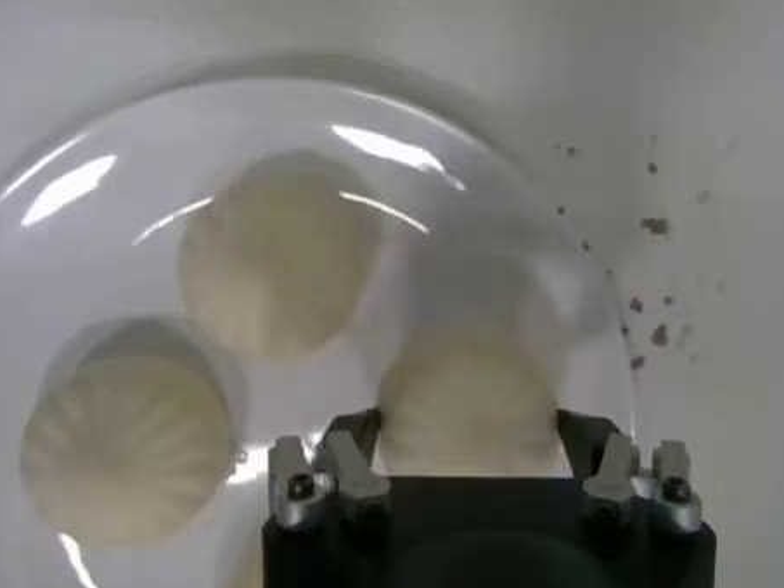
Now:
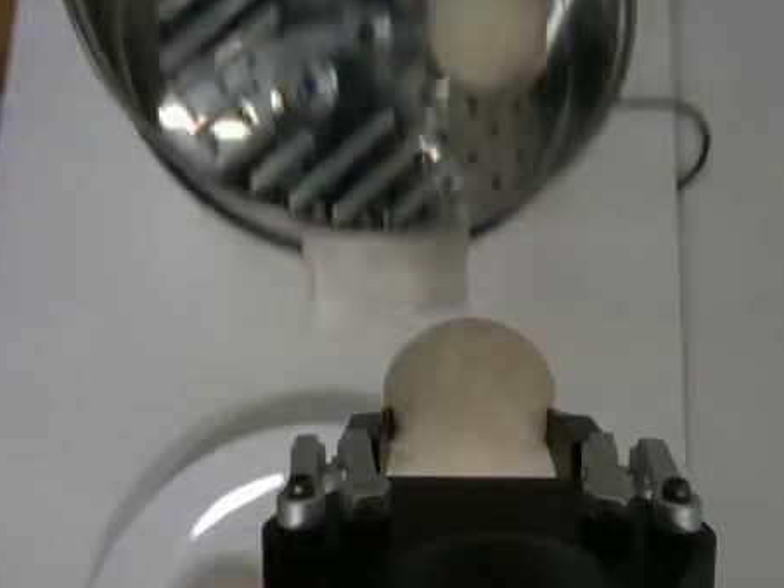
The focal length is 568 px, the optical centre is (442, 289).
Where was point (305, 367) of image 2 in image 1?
[244, 28]
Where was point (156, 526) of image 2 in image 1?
[22, 255]
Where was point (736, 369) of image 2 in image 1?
out of view
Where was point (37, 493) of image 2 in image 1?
out of view
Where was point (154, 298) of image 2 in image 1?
out of view
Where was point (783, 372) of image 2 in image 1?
out of view
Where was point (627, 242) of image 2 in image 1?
out of view
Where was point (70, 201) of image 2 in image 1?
out of view
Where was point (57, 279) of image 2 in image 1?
out of view
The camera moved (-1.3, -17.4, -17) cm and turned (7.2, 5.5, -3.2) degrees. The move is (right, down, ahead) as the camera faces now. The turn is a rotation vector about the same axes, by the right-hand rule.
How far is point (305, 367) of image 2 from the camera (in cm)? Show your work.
In image 1: (244, 28)
Lens distortion: small
With the camera's turn undone = (244, 28) rotated by (-7.2, -5.5, 3.2) degrees = (205, 91)
Disparity in y = 91 - 367 = -276 px
Pixels from centre = 91 - 289 = -198 px
Depth = (focal length * move down - pixels from centre * move ahead) / disparity = (568 * (-17.4) - (-198) * (-17)) / (-276) = (-9883.2 - 3366) / (-276) = -13249.2 / (-276) = 48.0 cm
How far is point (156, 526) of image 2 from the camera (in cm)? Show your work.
In image 1: (22, 255)
Lens distortion: small
With the camera's turn undone = (22, 255) rotated by (-7.2, -5.5, 3.2) degrees = (-67, 300)
Disparity in y = 300 - 526 = -226 px
Pixels from centre = 300 - 289 = 11 px
Depth = (focal length * move down - pixels from centre * move ahead) / disparity = (568 * (-17.4) - 11 * (-17)) / (-226) = (-9883.2 - (-187)) / (-226) = -9696.2 / (-226) = 42.9 cm
